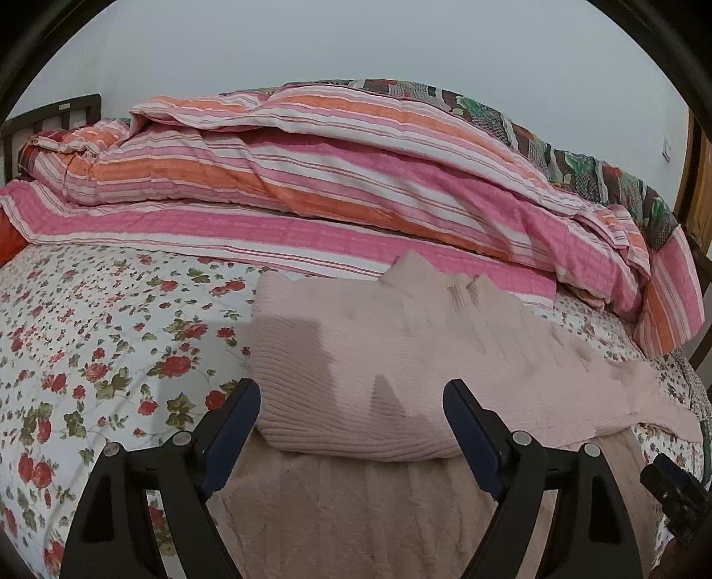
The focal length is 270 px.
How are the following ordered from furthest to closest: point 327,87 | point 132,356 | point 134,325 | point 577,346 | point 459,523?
point 327,87, point 577,346, point 134,325, point 132,356, point 459,523

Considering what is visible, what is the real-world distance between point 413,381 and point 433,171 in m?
0.263

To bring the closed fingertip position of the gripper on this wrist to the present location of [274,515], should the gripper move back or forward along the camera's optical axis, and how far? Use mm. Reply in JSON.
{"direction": "back", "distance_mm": 30}

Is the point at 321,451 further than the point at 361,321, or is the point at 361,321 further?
the point at 361,321

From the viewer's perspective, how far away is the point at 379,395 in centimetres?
17.2

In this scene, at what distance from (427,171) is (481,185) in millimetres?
78

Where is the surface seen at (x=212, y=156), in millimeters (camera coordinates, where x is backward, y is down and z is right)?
(-293, -208, -189)

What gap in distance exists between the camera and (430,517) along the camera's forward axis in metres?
0.108

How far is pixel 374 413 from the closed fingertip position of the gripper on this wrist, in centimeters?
4.1

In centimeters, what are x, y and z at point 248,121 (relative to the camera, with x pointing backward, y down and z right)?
(-27.1, -24.0, -13.2)

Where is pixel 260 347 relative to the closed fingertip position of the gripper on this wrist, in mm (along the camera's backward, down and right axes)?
(-38, -11, -59)

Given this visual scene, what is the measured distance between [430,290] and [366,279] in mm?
71

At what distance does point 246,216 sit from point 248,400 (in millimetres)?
316

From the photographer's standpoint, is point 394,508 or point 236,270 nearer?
point 394,508

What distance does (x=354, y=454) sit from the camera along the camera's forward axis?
0.131 m

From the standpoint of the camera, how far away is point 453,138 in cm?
30.0

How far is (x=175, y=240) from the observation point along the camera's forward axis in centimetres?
28.8

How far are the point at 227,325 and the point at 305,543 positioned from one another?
17.1 centimetres

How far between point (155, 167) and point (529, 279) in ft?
1.982

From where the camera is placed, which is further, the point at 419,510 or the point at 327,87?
the point at 327,87

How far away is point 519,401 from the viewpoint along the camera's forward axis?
0.184 metres

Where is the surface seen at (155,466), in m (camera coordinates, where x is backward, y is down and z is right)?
(-0.054, 0.046, -0.057)

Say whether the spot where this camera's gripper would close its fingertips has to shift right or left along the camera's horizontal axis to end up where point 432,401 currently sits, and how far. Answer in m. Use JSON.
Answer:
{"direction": "right", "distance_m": 0.056}

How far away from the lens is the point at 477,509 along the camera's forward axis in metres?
0.111

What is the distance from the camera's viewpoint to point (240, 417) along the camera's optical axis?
0.088 m

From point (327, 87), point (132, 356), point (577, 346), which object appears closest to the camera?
point (132, 356)

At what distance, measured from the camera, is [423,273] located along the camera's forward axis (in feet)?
0.925
